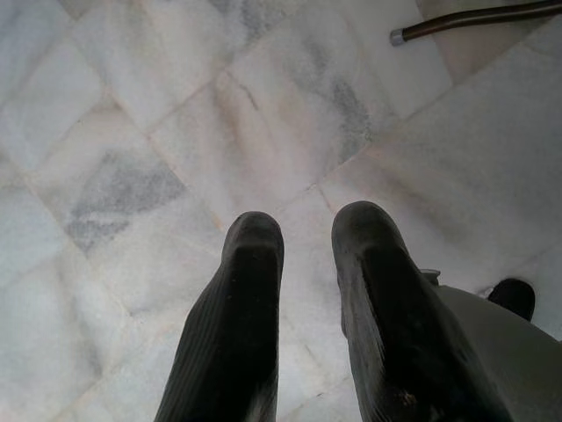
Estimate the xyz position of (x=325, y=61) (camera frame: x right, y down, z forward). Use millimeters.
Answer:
(78, -271, 665)

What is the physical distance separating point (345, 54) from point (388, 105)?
12.1 centimetres

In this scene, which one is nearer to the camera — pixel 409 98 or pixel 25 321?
pixel 409 98

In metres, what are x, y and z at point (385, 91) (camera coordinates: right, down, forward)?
(0.186, -0.210, 0.652)

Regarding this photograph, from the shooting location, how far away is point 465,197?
2.085 ft

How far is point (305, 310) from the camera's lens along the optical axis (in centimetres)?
67.9

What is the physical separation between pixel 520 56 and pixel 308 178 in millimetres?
421

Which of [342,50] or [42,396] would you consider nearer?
[342,50]

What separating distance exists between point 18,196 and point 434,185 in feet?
2.714

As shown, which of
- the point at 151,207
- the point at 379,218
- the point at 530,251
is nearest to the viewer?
the point at 379,218

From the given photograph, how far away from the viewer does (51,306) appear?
0.752 meters

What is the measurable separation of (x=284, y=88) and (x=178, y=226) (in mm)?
334

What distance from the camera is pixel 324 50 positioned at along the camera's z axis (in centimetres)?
66.5

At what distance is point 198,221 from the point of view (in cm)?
70.5

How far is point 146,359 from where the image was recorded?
72.3 centimetres

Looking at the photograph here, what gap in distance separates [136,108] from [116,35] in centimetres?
15.3

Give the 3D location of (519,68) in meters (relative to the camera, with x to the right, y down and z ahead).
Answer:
(0.409, -0.242, 0.622)

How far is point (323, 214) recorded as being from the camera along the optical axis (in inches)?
26.60

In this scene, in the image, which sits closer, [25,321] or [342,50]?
[342,50]

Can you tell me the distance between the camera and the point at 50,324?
0.753 meters

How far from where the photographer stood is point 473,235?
0.634m

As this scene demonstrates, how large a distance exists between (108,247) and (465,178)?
2.280 ft

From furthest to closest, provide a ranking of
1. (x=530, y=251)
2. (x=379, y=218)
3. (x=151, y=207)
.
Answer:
1. (x=151, y=207)
2. (x=530, y=251)
3. (x=379, y=218)
